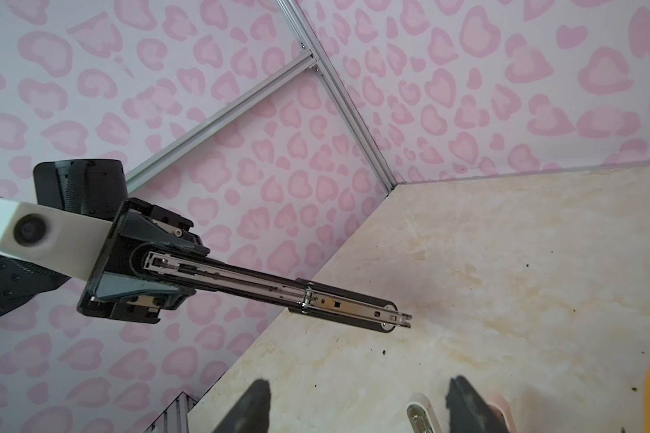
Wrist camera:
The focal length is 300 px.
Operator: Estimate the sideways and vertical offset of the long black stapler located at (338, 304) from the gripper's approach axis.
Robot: It's 1.5 centimeters left and 10.8 centimeters down.
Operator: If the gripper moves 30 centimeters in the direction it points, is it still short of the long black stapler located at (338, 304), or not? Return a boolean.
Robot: false
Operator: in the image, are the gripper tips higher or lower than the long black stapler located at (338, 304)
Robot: In the image, the gripper tips appear lower than the long black stapler located at (338, 304).
